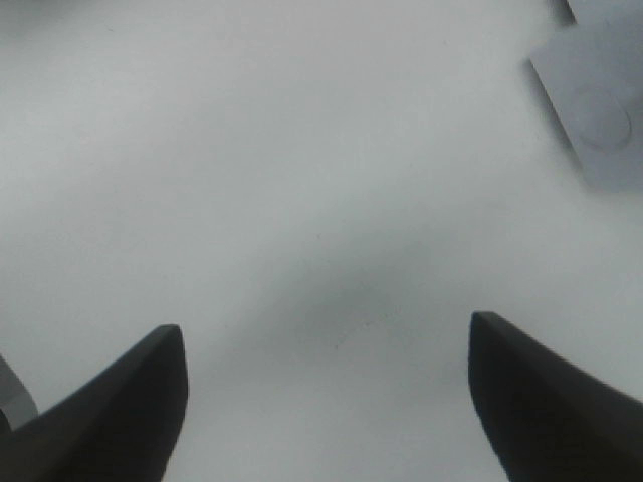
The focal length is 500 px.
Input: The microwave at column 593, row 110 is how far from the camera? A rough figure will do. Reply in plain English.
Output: Around 10 inches.
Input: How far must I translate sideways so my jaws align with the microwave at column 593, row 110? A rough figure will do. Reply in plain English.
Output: Estimate: 5 inches right.
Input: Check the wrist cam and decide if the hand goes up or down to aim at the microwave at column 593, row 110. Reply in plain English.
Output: In the picture, up.
